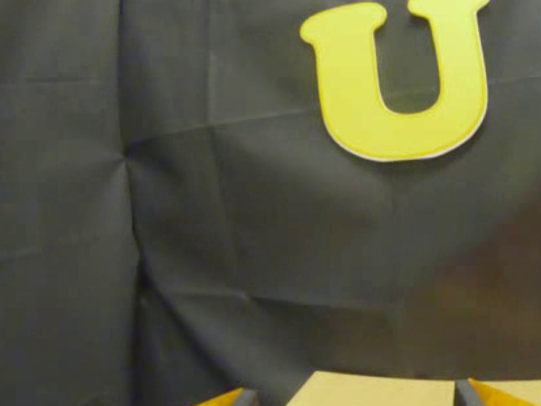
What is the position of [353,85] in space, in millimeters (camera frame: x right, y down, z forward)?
(141, -238, 709)

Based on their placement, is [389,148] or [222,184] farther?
[222,184]

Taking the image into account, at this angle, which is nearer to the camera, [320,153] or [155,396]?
[320,153]

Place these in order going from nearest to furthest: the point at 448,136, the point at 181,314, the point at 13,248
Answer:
the point at 448,136 → the point at 13,248 → the point at 181,314

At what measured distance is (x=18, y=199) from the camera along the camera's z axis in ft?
2.530

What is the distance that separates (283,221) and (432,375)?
0.445 metres

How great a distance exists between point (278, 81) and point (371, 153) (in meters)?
0.247

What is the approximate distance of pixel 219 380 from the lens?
0.934 m

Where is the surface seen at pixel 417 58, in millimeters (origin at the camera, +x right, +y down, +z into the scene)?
(244, -286, 649)

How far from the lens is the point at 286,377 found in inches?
33.29

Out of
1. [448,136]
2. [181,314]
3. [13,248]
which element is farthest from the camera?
[181,314]

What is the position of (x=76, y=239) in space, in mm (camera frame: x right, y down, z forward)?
(-446, 91, 883)

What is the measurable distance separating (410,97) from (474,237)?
293 millimetres

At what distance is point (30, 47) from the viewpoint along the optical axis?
0.789m

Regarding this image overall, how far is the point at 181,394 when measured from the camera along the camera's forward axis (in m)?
1.005

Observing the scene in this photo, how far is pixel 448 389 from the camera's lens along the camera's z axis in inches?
25.65

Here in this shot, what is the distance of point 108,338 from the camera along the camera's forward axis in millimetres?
901

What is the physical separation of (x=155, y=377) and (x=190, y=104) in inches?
30.89

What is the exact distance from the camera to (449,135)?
63.6 cm

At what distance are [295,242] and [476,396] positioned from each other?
677 millimetres

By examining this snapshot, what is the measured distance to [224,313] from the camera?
0.897 m

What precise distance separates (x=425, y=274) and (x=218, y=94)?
0.574 meters

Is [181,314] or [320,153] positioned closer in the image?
[320,153]
